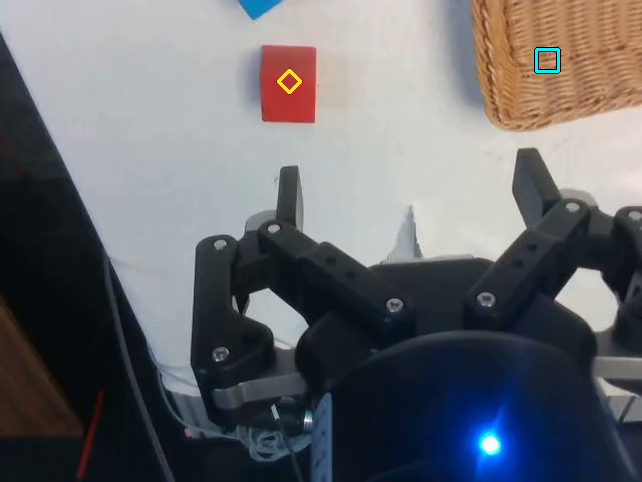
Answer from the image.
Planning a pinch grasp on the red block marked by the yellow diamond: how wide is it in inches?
2.0
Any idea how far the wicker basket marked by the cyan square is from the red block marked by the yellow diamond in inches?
9.2
